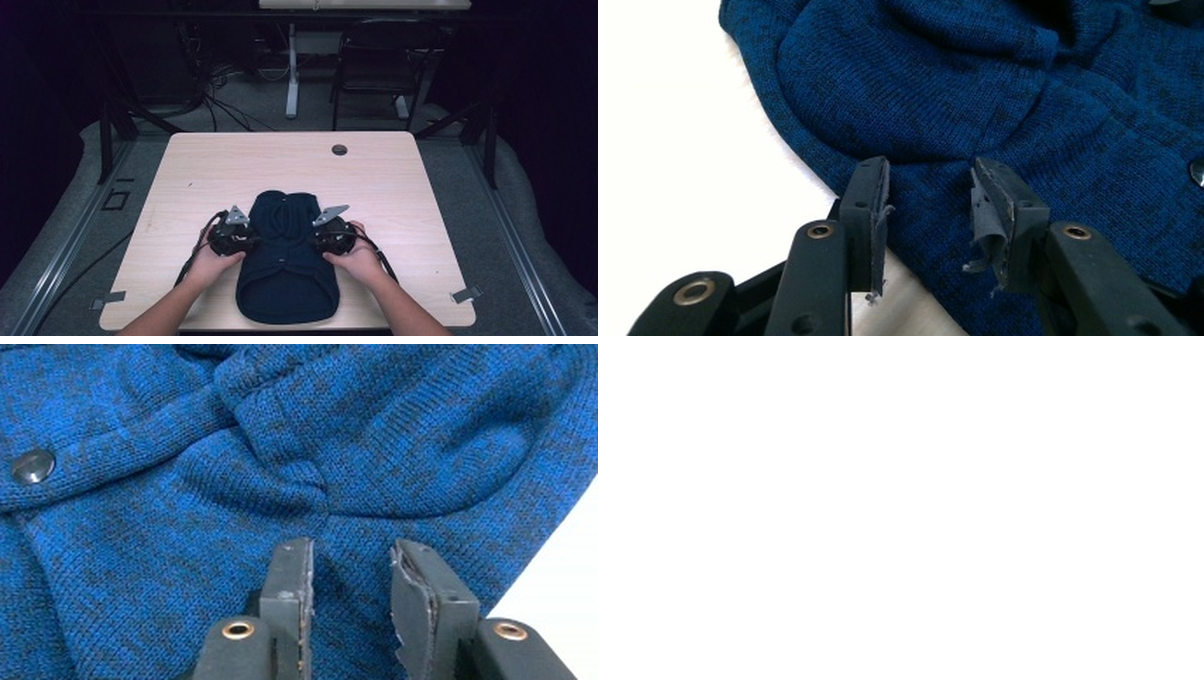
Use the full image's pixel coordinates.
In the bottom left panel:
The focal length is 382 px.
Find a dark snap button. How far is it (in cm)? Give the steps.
Position in the image: (32, 465)
Edge pixels: (12, 474), (55, 459)
Span in pixels = sqrt((55 - 12)**2 + (474 - 459)**2) = 46 px
Actual span ~ 1.1 cm
Depth = focal length * actual span / span in pixels = 382 * 1.1 / 46 = 9.1 cm
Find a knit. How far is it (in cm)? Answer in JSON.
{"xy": [210, 513], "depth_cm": 10.0}
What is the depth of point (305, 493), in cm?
9.6
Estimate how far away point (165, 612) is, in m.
0.090
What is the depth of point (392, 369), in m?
0.096
